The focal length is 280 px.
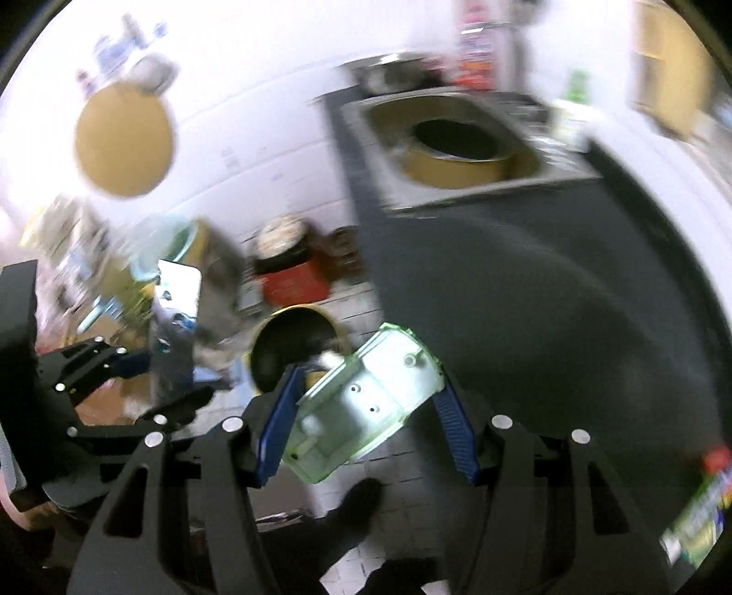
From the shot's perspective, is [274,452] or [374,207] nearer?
[274,452]

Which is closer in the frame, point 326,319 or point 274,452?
point 274,452

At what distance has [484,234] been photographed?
33.4cm

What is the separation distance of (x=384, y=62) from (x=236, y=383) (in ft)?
3.92

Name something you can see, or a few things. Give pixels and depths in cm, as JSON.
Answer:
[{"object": "pale green plastic shell", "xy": [362, 403], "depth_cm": 10.9}, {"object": "tiled floor", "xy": [402, 462], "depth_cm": 85.2}, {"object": "steel sink", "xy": [389, 114], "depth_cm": 59.5}, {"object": "black counter", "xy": [525, 298], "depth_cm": 28.0}, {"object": "red box", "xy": [293, 282], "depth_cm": 110.4}]

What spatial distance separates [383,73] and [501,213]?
1.737ft

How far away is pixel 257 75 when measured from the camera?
623mm

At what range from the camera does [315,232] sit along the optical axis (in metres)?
1.17

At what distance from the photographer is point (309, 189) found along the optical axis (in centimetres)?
106.1

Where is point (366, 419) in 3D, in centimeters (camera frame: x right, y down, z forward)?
(-0.1, 4.8, 10.7)

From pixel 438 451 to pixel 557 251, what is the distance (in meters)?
0.28

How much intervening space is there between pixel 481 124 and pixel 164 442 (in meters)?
0.77

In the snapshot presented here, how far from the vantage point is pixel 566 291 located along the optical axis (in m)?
0.27

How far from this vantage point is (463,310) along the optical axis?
0.946 feet

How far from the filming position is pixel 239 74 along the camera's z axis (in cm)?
60.0

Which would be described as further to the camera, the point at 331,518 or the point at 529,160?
the point at 331,518

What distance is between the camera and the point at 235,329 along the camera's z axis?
1.19 metres

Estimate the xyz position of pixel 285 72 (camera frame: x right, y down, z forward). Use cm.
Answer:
(-26.2, -71.9, 64.1)
